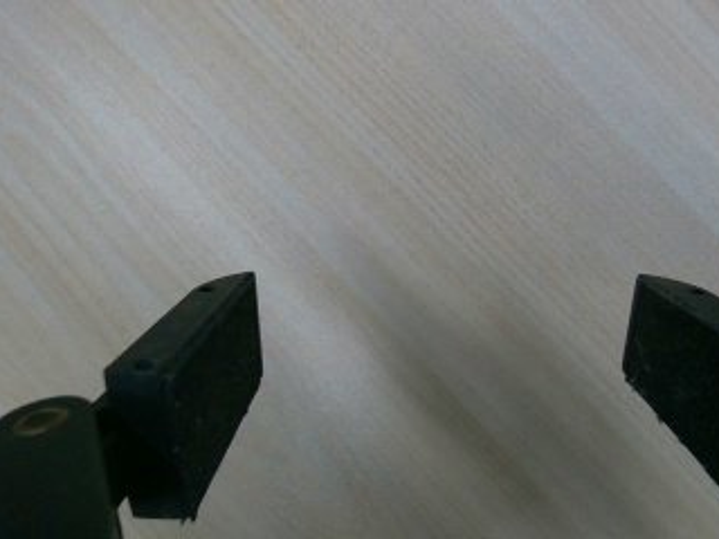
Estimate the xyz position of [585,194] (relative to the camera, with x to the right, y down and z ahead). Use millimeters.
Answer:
(62, -21, 129)

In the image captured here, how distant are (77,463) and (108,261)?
4.23 inches

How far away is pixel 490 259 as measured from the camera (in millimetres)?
134

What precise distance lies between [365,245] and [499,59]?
6.3 centimetres

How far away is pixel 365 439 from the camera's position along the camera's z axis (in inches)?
5.62

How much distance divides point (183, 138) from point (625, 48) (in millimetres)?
126

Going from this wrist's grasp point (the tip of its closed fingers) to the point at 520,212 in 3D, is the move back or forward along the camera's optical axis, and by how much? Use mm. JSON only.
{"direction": "forward", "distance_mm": 21}

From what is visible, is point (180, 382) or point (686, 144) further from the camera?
point (686, 144)

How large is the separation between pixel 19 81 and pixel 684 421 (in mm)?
190

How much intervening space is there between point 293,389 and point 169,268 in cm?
5.1

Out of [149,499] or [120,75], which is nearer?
[149,499]

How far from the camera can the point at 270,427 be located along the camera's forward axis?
147 mm

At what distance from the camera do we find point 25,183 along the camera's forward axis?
154mm

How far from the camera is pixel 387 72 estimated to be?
0.135 metres

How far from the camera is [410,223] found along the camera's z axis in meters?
0.137

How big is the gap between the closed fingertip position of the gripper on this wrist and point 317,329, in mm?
45

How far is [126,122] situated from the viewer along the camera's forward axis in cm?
14.8

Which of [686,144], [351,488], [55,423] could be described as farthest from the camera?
[351,488]

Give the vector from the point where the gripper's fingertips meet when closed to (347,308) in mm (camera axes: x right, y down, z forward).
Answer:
(-21, 5, 30)

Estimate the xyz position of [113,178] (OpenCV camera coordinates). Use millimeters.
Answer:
(-72, -27, 150)

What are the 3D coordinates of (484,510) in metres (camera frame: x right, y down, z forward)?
(0.036, 0.070, 0.139)

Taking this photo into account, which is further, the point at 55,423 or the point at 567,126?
the point at 567,126

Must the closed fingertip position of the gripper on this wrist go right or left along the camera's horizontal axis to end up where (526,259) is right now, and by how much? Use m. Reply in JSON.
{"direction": "right", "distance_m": 0.029}

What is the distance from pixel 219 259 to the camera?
5.75 inches

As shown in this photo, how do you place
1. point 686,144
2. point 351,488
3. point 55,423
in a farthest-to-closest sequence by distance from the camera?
point 351,488
point 686,144
point 55,423

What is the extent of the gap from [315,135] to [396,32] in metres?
0.036

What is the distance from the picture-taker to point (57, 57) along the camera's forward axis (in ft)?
0.493
